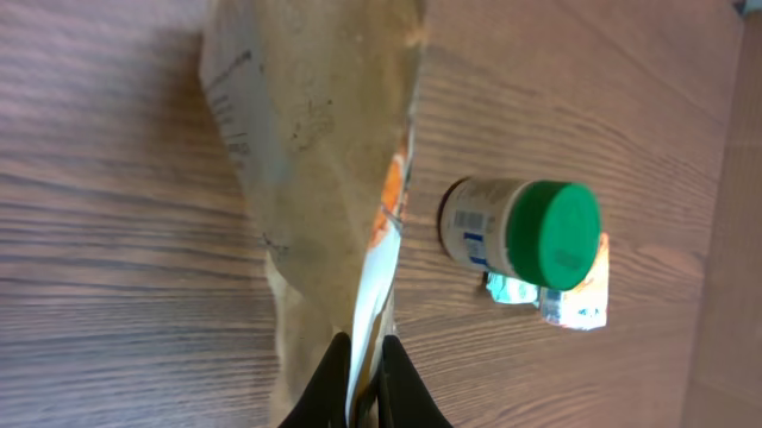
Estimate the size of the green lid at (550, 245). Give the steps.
Physical size ≈ 6.1 cm
Endpoints: (543, 285), (562, 182)
Size in pixels = √((562 - 543)² + (285 - 182)²) = 105 px
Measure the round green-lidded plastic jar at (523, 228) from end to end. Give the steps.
Physical size ≈ 10.2 cm
Endpoints: (439, 215), (597, 241)
Size in pixels = √((597 - 439)² + (241 - 215)²) = 160 px
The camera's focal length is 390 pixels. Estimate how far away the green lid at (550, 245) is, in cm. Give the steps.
Distance = focal length · physical size / size in pixels = 390 · 6.1 / 105 = 22.7 cm
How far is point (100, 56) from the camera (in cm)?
16.3
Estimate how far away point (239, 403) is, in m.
0.21
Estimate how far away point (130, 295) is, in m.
0.18
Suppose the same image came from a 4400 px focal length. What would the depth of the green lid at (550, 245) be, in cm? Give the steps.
Distance = focal length · physical size / size in pixels = 4400 · 6.1 / 105 = 255.6 cm
